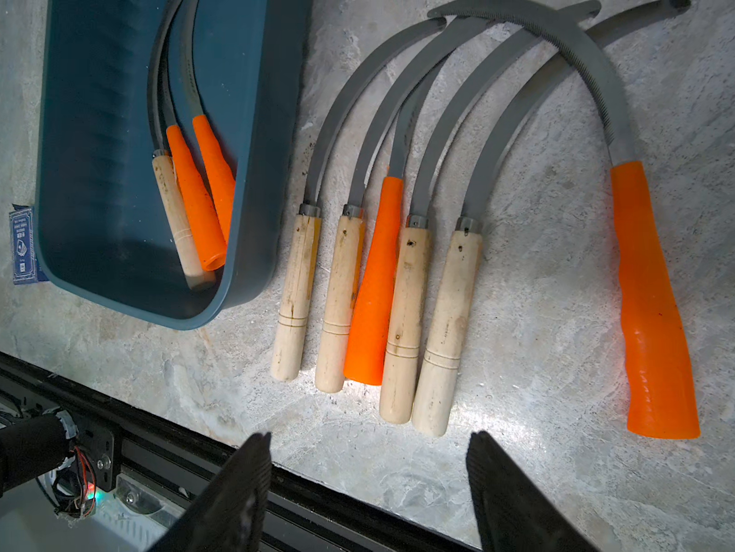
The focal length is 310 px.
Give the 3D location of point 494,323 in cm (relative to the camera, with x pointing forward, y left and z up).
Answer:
(21.3, -8.7, -3.0)

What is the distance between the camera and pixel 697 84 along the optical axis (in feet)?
0.578

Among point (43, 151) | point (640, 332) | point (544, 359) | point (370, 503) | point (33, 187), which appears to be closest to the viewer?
point (640, 332)

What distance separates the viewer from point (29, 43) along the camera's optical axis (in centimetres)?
41.1

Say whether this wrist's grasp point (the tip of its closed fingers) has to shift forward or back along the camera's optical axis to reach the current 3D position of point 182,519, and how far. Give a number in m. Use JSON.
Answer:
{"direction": "back", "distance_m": 0.032}

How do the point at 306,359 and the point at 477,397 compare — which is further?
the point at 306,359

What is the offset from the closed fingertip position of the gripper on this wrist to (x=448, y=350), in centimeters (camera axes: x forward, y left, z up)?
(10.3, -5.2, 0.6)

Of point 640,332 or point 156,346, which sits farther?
point 156,346

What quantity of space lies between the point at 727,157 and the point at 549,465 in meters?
0.196

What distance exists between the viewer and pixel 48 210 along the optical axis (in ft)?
0.962

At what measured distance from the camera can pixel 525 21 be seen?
202 mm

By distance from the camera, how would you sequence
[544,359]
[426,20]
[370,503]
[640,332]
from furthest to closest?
[370,503] > [426,20] > [544,359] > [640,332]

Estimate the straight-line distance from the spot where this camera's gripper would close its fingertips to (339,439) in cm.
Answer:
18.0

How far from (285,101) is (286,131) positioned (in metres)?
0.019

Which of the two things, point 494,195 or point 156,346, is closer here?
point 494,195

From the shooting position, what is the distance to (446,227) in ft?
0.729

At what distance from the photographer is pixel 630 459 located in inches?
7.43

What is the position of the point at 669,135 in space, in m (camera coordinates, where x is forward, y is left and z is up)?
(0.181, -0.175, 0.076)

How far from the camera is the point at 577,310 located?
0.645ft

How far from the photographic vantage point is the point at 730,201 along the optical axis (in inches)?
6.79

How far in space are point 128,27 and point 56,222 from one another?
20.6 cm

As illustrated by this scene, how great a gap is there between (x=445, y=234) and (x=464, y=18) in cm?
14.0

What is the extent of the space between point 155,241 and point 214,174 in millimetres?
115

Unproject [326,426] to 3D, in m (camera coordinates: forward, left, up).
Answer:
(0.261, 0.034, -0.118)

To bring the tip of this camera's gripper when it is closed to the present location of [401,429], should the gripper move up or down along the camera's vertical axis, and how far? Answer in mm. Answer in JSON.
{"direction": "down", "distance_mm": 59}

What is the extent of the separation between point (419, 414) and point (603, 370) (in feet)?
0.377

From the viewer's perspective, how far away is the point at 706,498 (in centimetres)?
17.7
